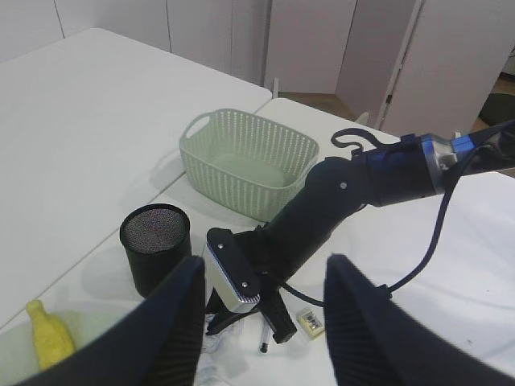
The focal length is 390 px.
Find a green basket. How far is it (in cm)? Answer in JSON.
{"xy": [245, 161], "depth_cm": 73.8}
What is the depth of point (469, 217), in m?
0.672
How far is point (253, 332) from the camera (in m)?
0.501
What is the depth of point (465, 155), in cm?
37.6
